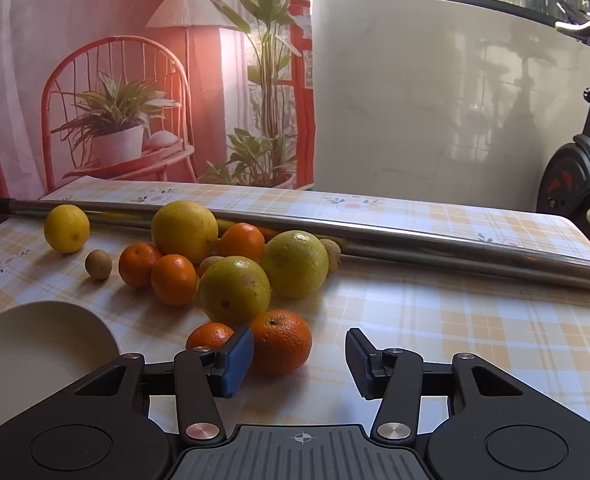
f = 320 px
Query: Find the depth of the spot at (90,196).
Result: I'd estimate 462 mm.
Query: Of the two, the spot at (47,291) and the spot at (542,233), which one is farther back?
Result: Looks like the spot at (542,233).
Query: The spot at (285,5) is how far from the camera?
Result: Approximately 871 mm.
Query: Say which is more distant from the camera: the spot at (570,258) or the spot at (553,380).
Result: The spot at (570,258) is farther.
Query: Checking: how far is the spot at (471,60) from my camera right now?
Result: Approximately 984 mm.
